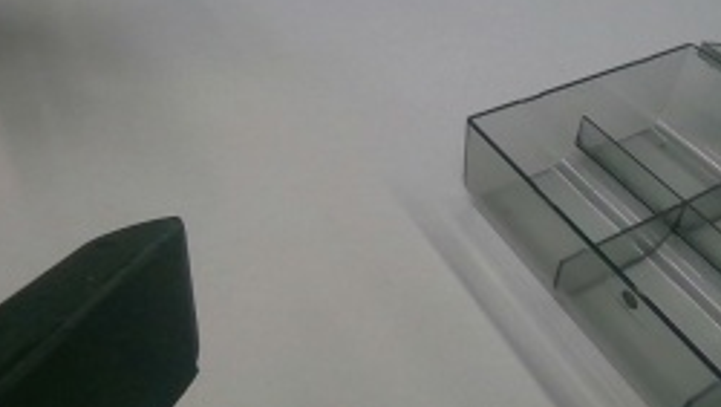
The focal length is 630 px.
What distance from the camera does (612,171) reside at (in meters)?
0.266

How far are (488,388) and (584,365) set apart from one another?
3.5 cm

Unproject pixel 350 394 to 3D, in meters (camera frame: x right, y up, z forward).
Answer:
(-0.003, -0.061, 0.204)

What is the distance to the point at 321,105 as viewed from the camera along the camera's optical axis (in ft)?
1.033

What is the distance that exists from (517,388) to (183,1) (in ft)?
1.003

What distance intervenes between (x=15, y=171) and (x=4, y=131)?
0.032 metres

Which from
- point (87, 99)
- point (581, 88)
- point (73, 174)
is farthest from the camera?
point (87, 99)

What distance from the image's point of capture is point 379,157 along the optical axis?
28.6cm

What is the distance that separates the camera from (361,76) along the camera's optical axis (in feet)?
1.090

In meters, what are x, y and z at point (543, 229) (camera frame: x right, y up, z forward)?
(0.063, -0.009, 0.211)

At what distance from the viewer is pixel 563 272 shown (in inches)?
8.18

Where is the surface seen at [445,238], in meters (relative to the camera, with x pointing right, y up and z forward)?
(0.035, -0.014, 0.250)

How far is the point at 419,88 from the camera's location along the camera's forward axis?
323 millimetres

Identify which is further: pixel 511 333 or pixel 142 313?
pixel 511 333

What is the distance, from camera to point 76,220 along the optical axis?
0.862 ft

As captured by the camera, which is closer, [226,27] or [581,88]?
[581,88]

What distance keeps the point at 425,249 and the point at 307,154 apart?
0.076m

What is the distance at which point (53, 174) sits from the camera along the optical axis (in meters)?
0.282

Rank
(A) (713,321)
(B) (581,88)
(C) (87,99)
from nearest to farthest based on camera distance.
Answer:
(A) (713,321), (B) (581,88), (C) (87,99)

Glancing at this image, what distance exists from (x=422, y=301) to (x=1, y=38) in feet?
0.927

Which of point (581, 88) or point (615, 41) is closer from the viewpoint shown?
point (581, 88)

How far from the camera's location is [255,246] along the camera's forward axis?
250mm

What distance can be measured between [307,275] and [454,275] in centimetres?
5.5
